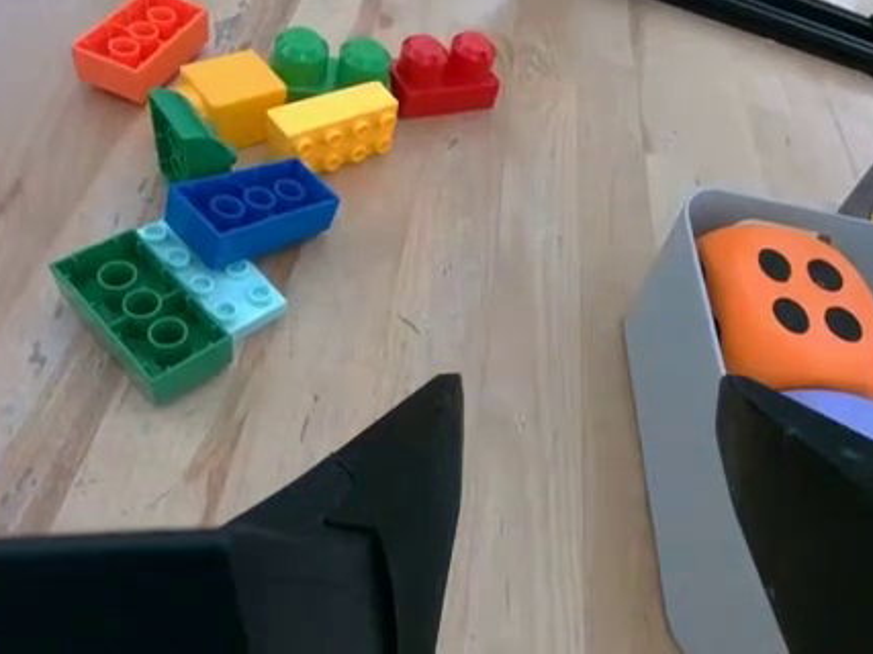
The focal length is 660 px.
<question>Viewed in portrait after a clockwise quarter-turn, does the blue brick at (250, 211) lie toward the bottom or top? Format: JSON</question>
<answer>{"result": "top"}</answer>
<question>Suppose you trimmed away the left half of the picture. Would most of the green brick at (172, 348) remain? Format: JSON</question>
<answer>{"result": "no"}</answer>
